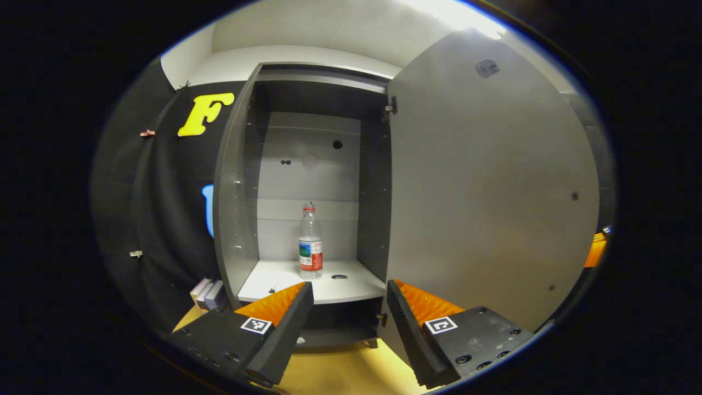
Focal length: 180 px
Measured from the camera, the cabinet door seen at column 482, row 192 is 16.6 cm away.
Measured from the camera, the pale shelf seen at column 351, row 288 is 38.2 cm away.
In the depth comparison of the spot at column 334, row 250 and the grey cabinet seen at column 233, row 192, the closer one is the grey cabinet seen at column 233, row 192.
The vector from the pale shelf seen at column 351, row 288 to the grey cabinet seen at column 233, row 192 has a length of 37.3 cm.
Comparing how far the spot at column 256, row 266 and the spot at column 241, row 117 are from the camera, the nearer is the spot at column 241, row 117.
